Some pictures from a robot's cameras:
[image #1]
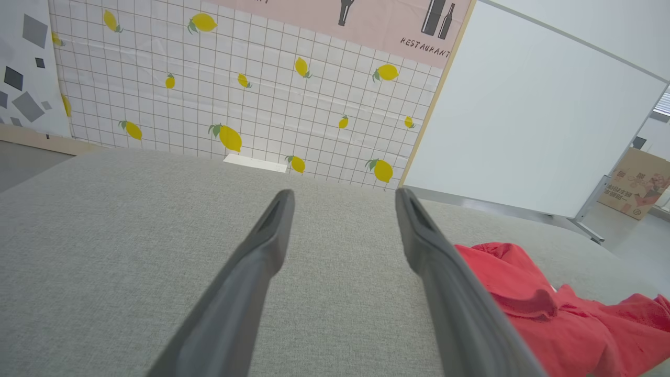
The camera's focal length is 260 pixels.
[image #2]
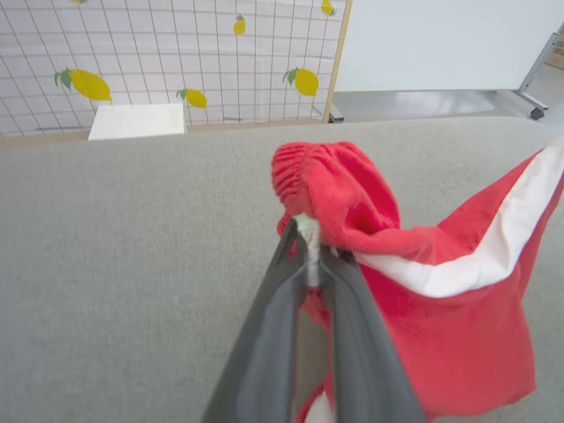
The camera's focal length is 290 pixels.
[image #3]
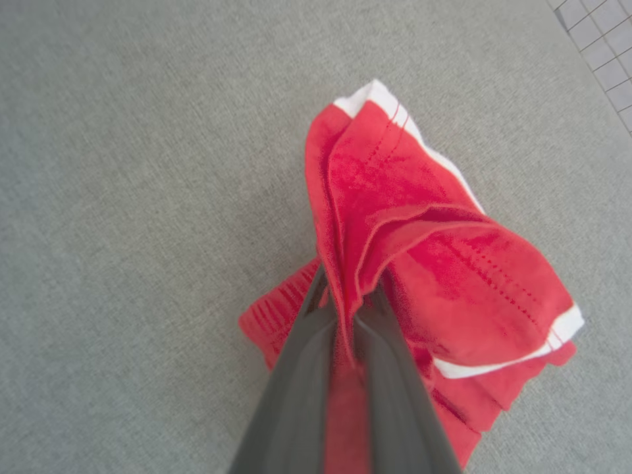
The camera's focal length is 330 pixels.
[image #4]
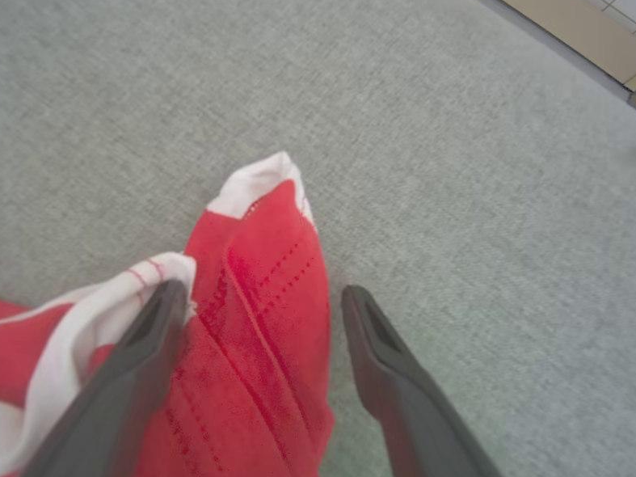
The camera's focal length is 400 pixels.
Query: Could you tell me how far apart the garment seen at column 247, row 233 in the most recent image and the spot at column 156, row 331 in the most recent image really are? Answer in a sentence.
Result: Measured in 3D, the distance from the garment seen at column 247, row 233 in the most recent image to the spot at column 156, row 331 in the most recent image is 0.038 metres.
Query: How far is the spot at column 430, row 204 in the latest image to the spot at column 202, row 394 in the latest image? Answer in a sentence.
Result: The spot at column 430, row 204 in the latest image and the spot at column 202, row 394 in the latest image are 0.091 metres apart.
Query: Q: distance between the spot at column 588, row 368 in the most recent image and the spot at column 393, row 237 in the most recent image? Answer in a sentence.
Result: The segment joining the spot at column 588, row 368 in the most recent image and the spot at column 393, row 237 in the most recent image has a length of 0.071 metres.
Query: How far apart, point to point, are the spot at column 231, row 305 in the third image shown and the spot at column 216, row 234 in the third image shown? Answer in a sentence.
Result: The straight-line distance between the spot at column 231, row 305 in the third image shown and the spot at column 216, row 234 in the third image shown is 0.036 metres.
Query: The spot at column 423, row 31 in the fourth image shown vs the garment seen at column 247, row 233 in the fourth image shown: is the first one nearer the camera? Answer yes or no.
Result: No.
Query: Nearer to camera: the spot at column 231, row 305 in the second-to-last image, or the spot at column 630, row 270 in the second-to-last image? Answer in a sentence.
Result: Comparing the spot at column 231, row 305 in the second-to-last image with the spot at column 630, row 270 in the second-to-last image, the nearer to the camera is the spot at column 231, row 305 in the second-to-last image.
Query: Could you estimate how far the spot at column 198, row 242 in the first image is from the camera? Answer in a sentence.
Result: In camera coordinates, the spot at column 198, row 242 in the first image has a depth of 0.268 metres.
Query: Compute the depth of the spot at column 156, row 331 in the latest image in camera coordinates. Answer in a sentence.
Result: The camera is separated from the spot at column 156, row 331 in the latest image by 0.085 metres.
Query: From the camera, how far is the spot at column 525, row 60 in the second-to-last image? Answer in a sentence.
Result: The depth of the spot at column 525, row 60 in the second-to-last image is 0.220 metres.
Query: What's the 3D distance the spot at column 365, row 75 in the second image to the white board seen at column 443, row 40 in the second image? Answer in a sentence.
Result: Taking depth into account, the spot at column 365, row 75 in the second image and the white board seen at column 443, row 40 in the second image are 0.326 metres apart.
